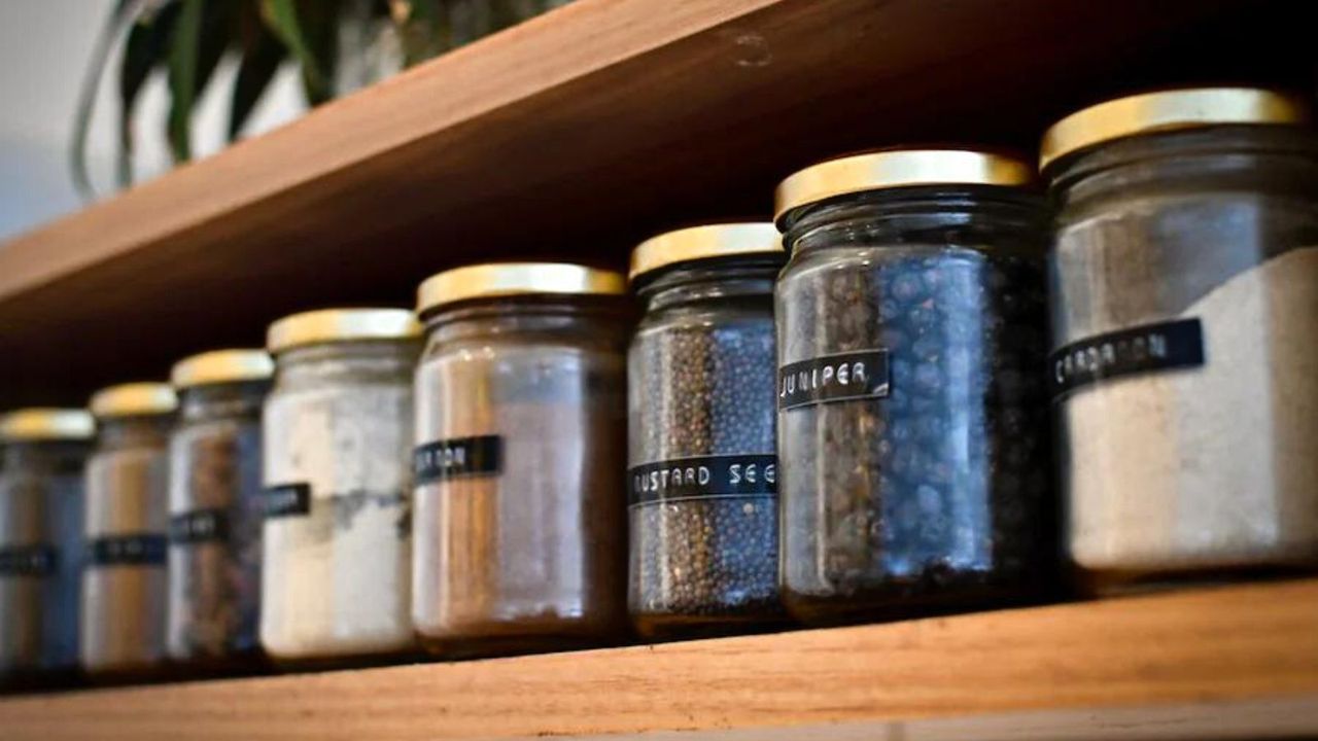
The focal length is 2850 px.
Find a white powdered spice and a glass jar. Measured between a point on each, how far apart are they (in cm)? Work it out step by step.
White powdered spice: at (346, 510), depth: about 88.7 cm
Glass jar: at (911, 388), depth: about 72.0 cm
Offset in the image plane: about 16.6 cm
Depth offset = 88.7 - 72.0 = 16.7 cm
Distance = sqrt(offset in the image plane^2 + depth offset^2) = sqrt(16.6^2 + 16.7^2) = 23.5 cm
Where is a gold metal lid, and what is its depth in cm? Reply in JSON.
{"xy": [1168, 116], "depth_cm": 69.8}
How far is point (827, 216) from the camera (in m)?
0.756
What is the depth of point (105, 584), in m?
1.009
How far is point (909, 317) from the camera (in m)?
0.726
